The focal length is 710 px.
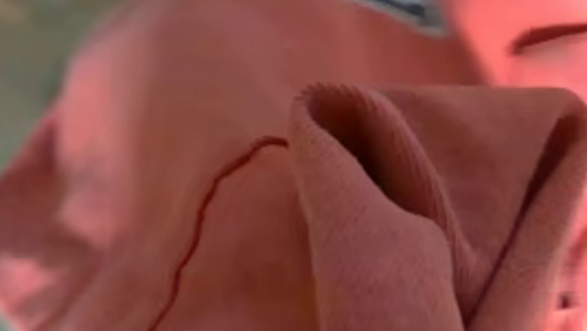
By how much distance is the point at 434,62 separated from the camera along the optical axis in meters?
0.239

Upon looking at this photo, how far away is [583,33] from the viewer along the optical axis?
25.0 centimetres

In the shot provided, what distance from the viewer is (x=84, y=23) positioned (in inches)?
9.72

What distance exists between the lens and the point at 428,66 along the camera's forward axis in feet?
0.779

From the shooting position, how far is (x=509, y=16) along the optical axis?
249 millimetres

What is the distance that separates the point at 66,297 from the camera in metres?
0.217
